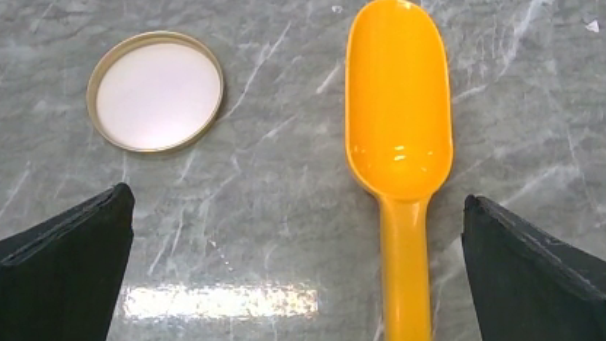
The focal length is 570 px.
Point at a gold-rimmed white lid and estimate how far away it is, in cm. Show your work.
Location: (155, 91)
Edges: (86, 92), (223, 92)
Apparent size = 223 − 86 = 137 px
Actual size ≈ 8.8 cm
Distance from the camera = focal length × actual size / apparent size = 570 × 8.8 / 137 = 36.6 cm
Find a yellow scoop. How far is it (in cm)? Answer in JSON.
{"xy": [398, 98], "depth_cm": 32.9}
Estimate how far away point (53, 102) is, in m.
0.36
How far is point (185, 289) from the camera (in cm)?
31.9
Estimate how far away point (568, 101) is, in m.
0.37
